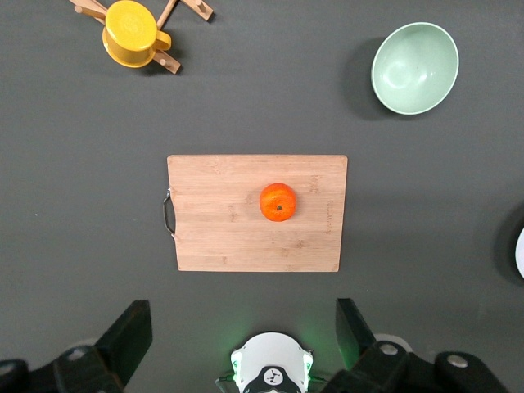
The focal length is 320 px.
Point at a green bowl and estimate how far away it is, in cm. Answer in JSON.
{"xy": [415, 63], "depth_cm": 53.0}
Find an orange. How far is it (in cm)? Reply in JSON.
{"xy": [277, 196], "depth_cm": 53.9}
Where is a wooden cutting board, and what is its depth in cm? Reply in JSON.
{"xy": [223, 232], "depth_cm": 62.7}
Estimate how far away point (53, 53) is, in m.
0.539
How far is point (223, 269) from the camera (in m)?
0.653
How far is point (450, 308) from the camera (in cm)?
68.7
